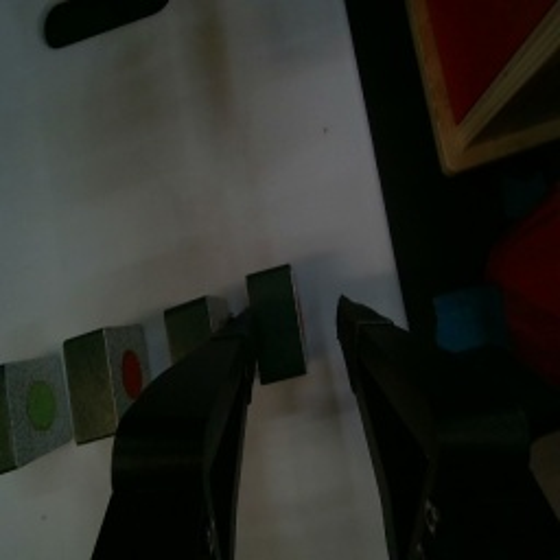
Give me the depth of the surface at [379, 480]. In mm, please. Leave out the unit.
109
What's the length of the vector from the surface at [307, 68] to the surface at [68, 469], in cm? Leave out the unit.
20.6
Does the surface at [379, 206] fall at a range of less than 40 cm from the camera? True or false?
True.
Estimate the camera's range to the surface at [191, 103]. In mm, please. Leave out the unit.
185
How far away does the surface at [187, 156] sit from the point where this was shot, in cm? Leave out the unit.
18.5
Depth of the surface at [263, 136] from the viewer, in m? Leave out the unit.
0.182
